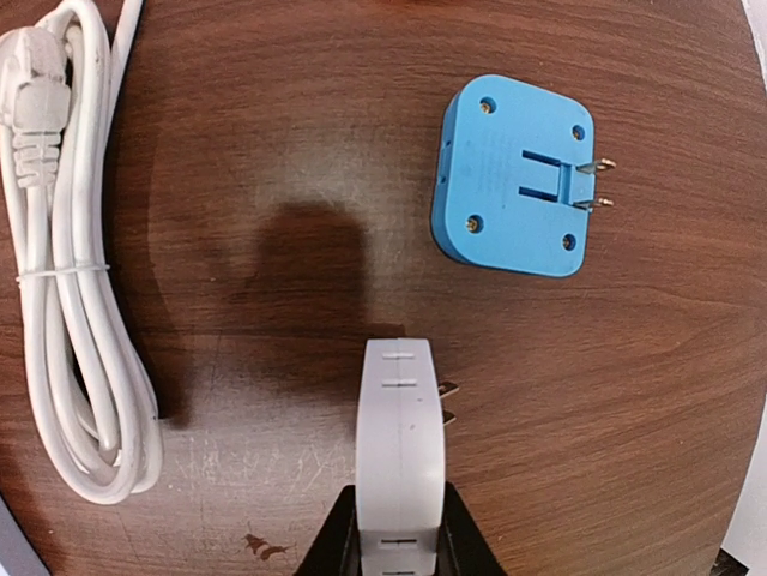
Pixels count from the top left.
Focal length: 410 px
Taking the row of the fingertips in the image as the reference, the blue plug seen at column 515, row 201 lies above it.
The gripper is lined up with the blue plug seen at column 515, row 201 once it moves 0.039 m right and 0.062 m up.
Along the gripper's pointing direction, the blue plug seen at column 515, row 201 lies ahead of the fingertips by 0.063 m.
